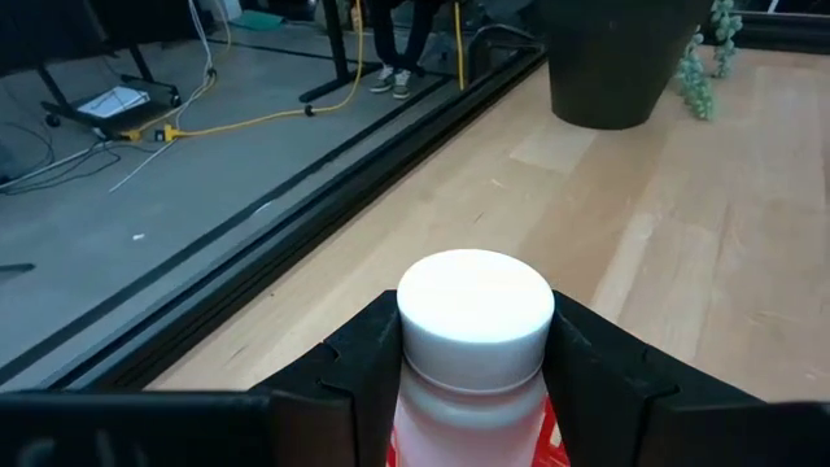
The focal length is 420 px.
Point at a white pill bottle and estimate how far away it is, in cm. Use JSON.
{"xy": [476, 305], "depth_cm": 9.0}
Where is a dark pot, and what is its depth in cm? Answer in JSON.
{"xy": [617, 39], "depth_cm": 27.8}
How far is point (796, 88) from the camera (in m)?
0.367
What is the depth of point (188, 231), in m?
1.677
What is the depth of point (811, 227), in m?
0.228
